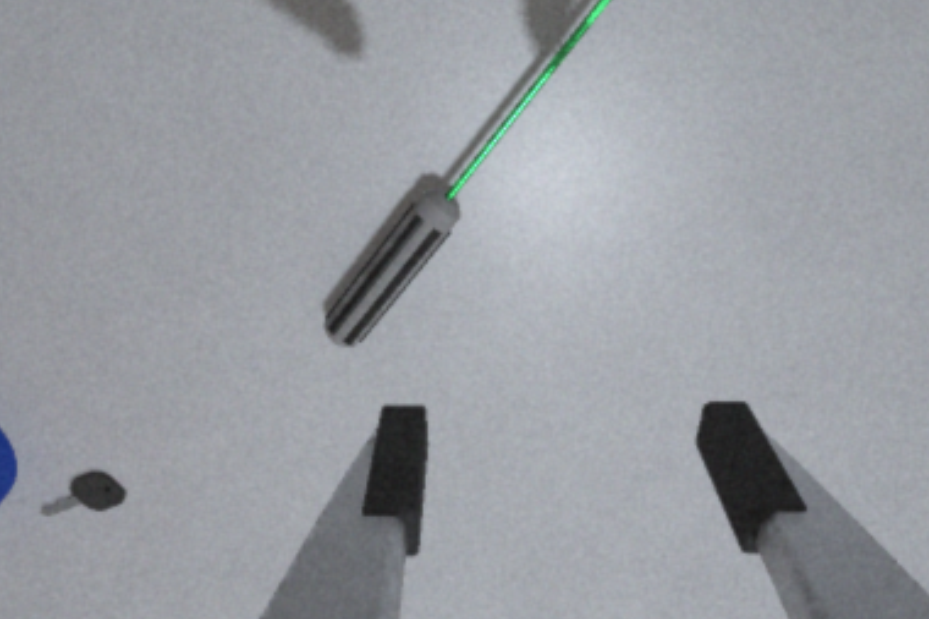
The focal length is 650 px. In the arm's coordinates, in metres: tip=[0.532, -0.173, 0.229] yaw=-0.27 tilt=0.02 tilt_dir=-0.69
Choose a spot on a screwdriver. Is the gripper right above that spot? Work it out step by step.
Screwdriver: pixel (424, 226)
Where the gripper would land: (513, 178)
Offset right in the picture ≈ -0.033 m
Offset up in the picture ≈ -0.012 m
Picture right, in the arm's axes = (cos(yaw), sin(yaw)) = (cos(-0.27), sin(-0.27)) = (0.964, -0.267)
Picture up, in the arm's axes = (-sin(yaw), cos(yaw)) = (0.267, 0.964)
Move = offset right · picture right + offset up · picture up = -0.033 · (0.964, -0.267) + (-0.012) · (0.267, 0.964) = (-0.035, -0.003) m
Target = tip + move = (0.532, -0.173) + (-0.035, -0.003) = (0.497, -0.176) m
Distance to move = √((-0.035)² + (-0.003)²) = 0.035 m
Lined up (within 0.02 m)? 0.035 ≥ 0.02, so no
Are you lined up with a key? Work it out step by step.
Key: pixel (91, 492)
Where the gripper would land: (513, 178)
Offset right in the picture ≈ -0.203 m
Offset up in the picture ≈ -0.155 m
Picture right, in the arm's axes = (cos(yaw), sin(yaw)) = (cos(-0.27), sin(-0.27)) = (0.964, -0.267)
Picture up, in the arm's axes = (-sin(yaw), cos(yaw)) = (0.267, 0.964)
Move = offset right · picture right + offset up · picture up = -0.203 · (0.964, -0.267) + (-0.155) · (0.267, 0.964) = (-0.237, -0.095) m
Target = tip + move = (0.532, -0.173) + (-0.237, -0.095) = (0.295, -0.268) m
Distance to move = √((-0.237)² + (-0.095)²) = 0.255 m
Lined up (within 0.02 m)? 0.255 ≥ 0.02, so no
